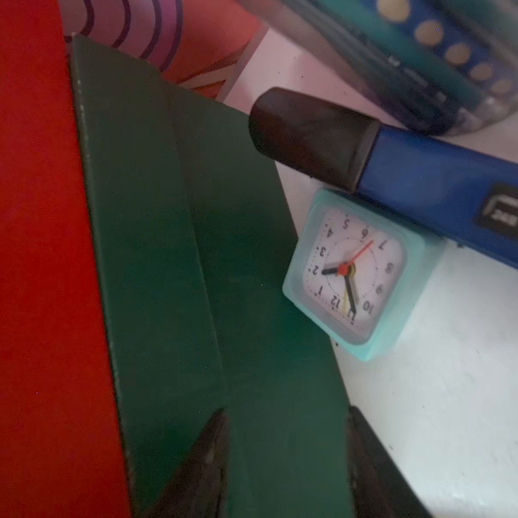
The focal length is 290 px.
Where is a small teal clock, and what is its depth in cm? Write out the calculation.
Position in the image: (364, 260)
Endpoints: (295, 251), (414, 304)
Size in pixels = sqrt((414 - 295)^2 + (304 - 251)^2) = 130 px
True size ≈ 6.4 cm
Distance = focal length * true size / size in pixels = 290 * 6.4 / 130 = 14.3 cm
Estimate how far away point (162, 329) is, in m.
0.112
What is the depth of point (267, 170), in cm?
19.8
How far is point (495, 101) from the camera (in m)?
0.105
